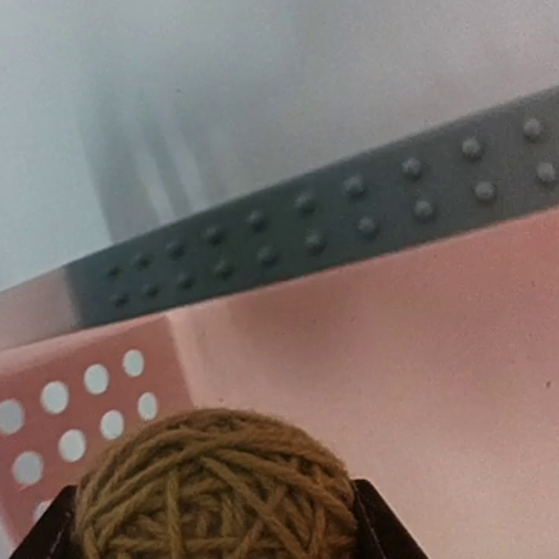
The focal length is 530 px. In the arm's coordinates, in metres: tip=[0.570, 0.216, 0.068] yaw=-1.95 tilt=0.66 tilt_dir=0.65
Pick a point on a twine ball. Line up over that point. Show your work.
Twine ball: at (219, 503)
Where the gripper would land: (340, 394)
Gap right in the image ≈ 0.012 m, after correcting for the viewing angle (in raw pixels, the point is left of the landing spot)
Gap up in the image ≈ 0.017 m, after correcting for the viewing angle (in raw pixels, the point is below the landing spot)
Image right, in the arm's axes = (cos(yaw), sin(yaw)) = (cos(-1.95), sin(-1.95)) = (-0.370, -0.929)
Image up, in the arm's axes = (-sin(yaw), cos(yaw)) = (0.929, -0.370)
Move = gap right · image right + gap up · image up = 0.012 · (-0.370, -0.929) + 0.017 · (0.929, -0.370) = (0.011, -0.017) m
New position = tip + move = (0.570, 0.216) + (0.011, -0.017) = (0.581, 0.199) m
Distance to move = √(0.011² + (-0.017)²) = 0.02025 m
Lined up to begin with (within 0.02 m)? 0.02025 ≥ 0.02, so no
